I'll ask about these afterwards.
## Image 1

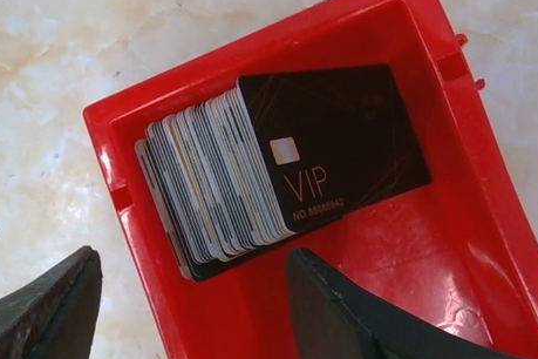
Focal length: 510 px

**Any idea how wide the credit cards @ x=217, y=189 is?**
0.056 meters.

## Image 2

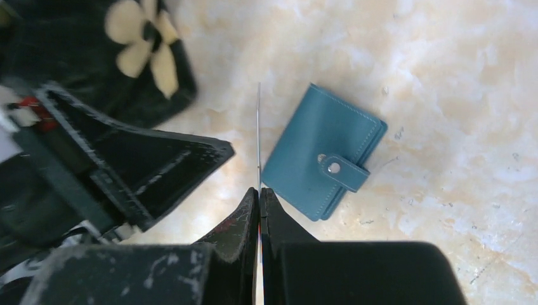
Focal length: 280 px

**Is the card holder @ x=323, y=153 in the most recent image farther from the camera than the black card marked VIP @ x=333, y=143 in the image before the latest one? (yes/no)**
Yes.

